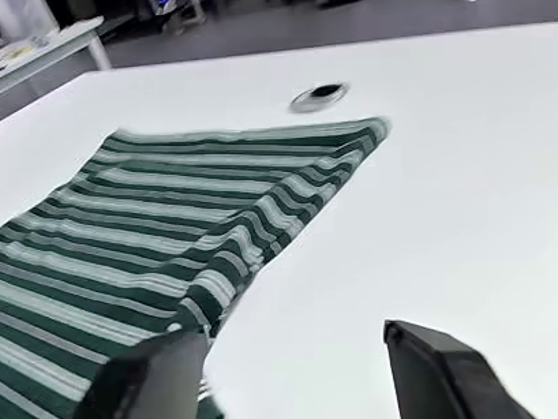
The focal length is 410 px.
| nearer of the spot at pixel (180, 154) and the shirt at (138, 235) | shirt at (138, 235) |
| the spot at pixel (263, 326) depth (from camera) (inches) | 9 |
| the spot at pixel (310, 354) z distance from camera (inches) | 8 |
| closer to camera (the spot at pixel (195, 343) vs the spot at pixel (373, 172)) | spot at pixel (195, 343) |
| far object the spot at pixel (203, 134) vs the spot at pixel (93, 273) | spot at pixel (203, 134) |
| Distance (the spot at pixel (263, 326), the shirt at (138, 235)) (inches) | 6 |
